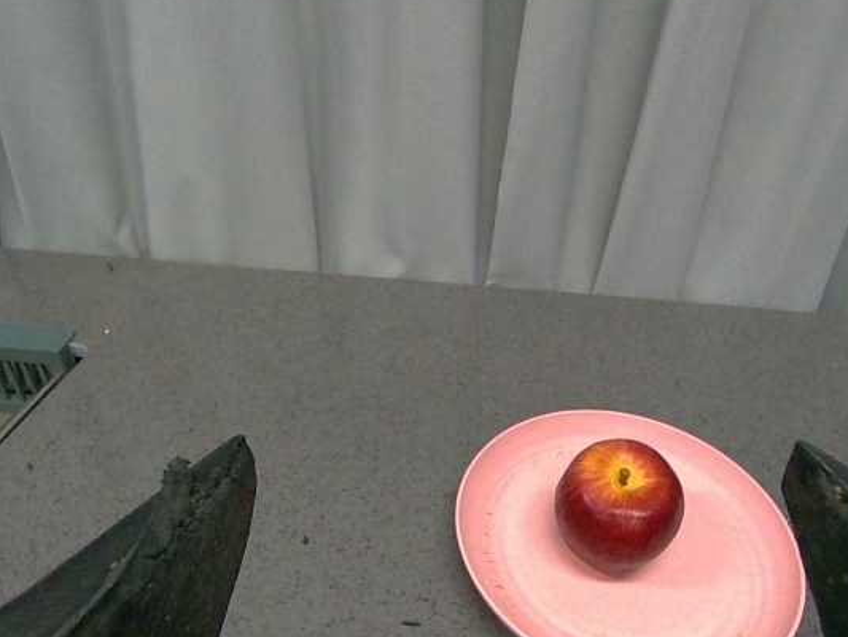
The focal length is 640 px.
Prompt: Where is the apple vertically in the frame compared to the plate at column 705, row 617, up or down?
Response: Up.

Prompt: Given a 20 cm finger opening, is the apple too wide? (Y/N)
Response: N.

